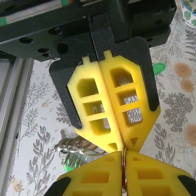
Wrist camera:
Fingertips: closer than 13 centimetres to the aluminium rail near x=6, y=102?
no
